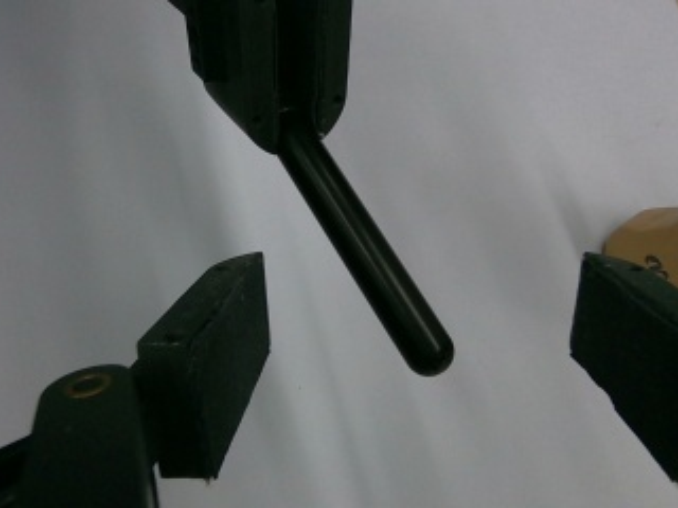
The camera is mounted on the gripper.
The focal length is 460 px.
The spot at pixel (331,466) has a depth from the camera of 18.3 cm.
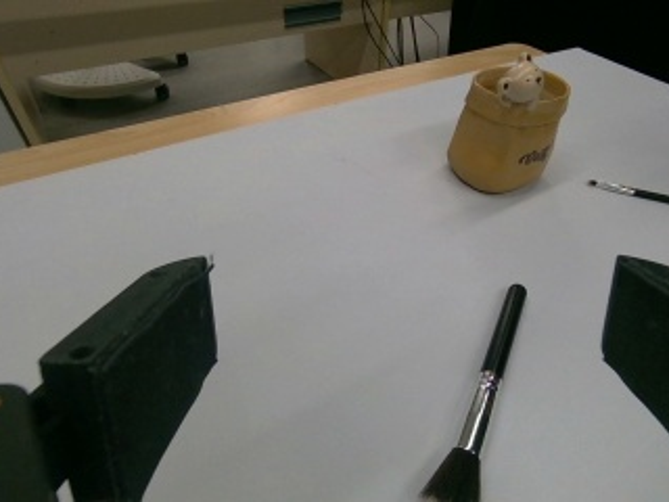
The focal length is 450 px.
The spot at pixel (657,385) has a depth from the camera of 7.8 cm.
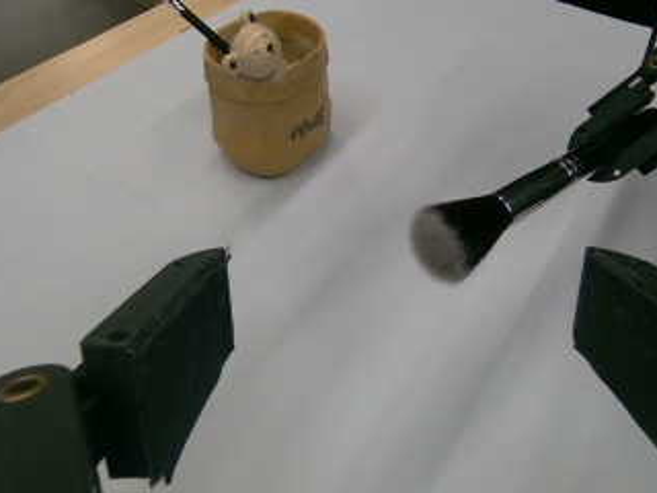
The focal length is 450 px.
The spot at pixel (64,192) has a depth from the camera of 31.2 cm.
